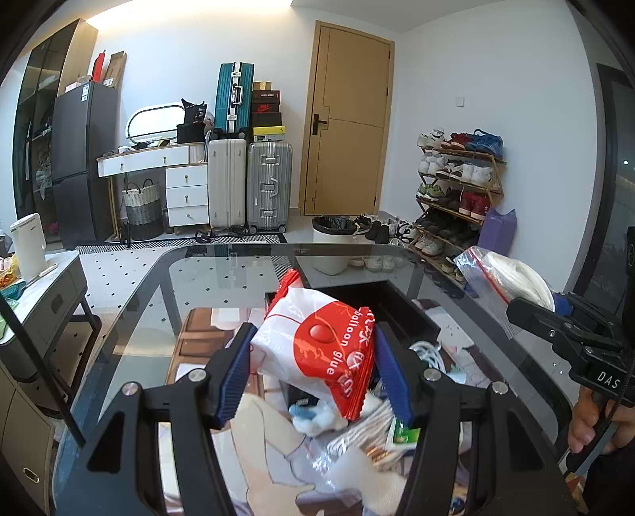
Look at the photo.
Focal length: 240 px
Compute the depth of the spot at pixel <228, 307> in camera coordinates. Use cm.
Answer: 36.9 cm.
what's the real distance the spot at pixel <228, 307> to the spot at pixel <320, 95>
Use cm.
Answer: 235.9 cm.
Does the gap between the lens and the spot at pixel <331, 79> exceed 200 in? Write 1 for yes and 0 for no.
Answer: 0
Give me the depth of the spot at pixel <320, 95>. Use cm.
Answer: 197.6 cm.
